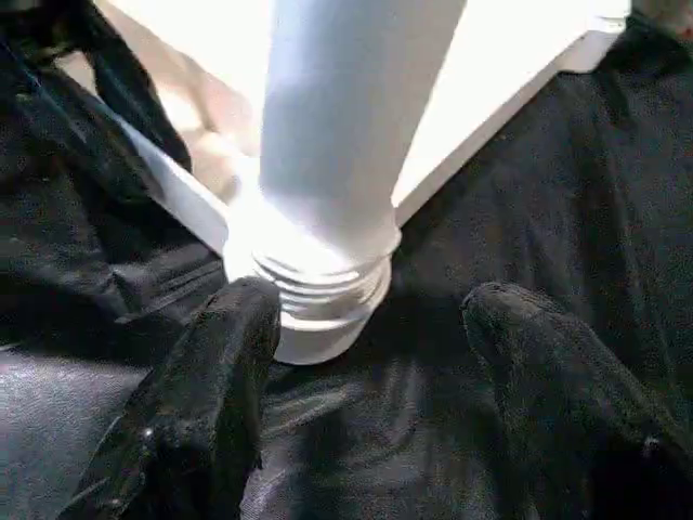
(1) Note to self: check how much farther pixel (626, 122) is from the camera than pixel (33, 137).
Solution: ~108 mm.
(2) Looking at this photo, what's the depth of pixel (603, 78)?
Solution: ~336 mm.
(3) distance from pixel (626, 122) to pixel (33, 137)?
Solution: ~363 mm.
